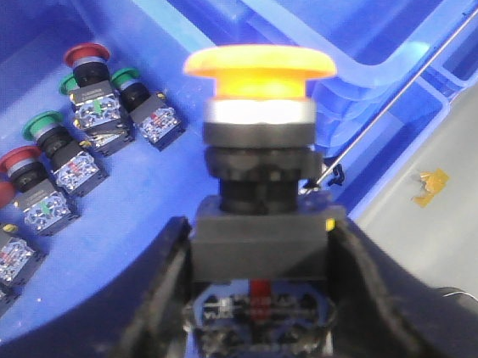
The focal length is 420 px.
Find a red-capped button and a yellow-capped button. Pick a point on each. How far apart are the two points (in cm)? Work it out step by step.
Red-capped button: pixel (84, 50), depth ≈ 36.4 cm
Yellow-capped button: pixel (246, 71), depth ≈ 9.5 cm
Gap in the image plane ≈ 16.4 cm
Depth gap = 36.4 - 9.5 = 26.9 cm
Distance = sqrt(gap in the image plane^2 + depth gap^2) = sqrt(16.4^2 + 26.9^2) = 31.5 cm
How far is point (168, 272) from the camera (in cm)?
8.6
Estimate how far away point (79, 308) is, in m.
0.07
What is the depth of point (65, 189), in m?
0.37
